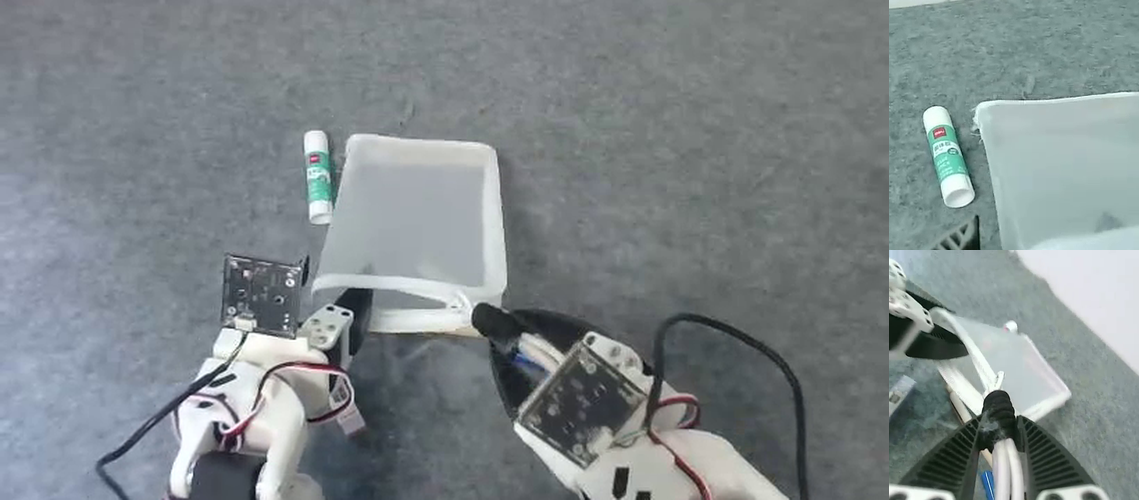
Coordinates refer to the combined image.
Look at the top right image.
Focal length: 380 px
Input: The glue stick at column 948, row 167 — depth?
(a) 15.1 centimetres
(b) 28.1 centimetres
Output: (b)
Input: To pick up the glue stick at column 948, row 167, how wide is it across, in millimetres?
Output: 22 millimetres
